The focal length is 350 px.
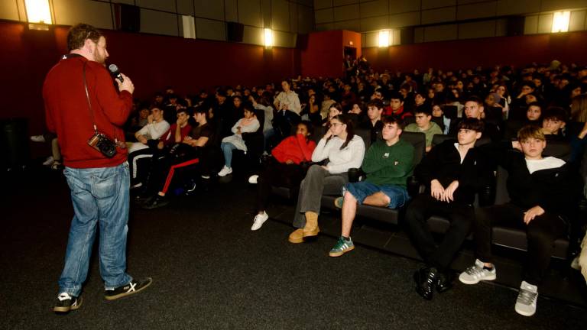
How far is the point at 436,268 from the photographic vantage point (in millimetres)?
2357

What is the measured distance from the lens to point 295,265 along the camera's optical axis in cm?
268

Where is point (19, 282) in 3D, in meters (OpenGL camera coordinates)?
(-2.02, -0.86, -2.54)

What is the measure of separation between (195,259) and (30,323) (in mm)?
1094

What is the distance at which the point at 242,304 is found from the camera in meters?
2.22

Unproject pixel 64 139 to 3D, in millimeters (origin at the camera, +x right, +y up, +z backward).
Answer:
(-1248, 140, -1883)

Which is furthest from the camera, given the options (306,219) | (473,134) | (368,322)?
(306,219)

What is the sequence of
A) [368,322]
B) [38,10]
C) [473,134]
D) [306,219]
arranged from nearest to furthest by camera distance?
[368,322], [473,134], [306,219], [38,10]

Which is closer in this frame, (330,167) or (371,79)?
(330,167)

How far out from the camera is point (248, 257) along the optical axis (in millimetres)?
2830

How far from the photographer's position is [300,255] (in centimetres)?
284

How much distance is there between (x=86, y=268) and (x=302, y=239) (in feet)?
5.38

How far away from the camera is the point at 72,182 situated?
6.37 ft

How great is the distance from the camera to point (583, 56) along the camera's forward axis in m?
11.9

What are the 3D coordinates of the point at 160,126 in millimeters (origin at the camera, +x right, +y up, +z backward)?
(-1927, 561, -5020)

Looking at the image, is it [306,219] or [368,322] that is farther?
[306,219]

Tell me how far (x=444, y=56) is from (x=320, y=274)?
13.9m

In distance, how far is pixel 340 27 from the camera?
15594 millimetres

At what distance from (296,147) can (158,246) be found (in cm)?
172

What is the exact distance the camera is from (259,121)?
19.1 ft

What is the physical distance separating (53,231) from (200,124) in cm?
229

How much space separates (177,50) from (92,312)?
849 centimetres

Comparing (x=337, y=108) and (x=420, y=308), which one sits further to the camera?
(x=337, y=108)
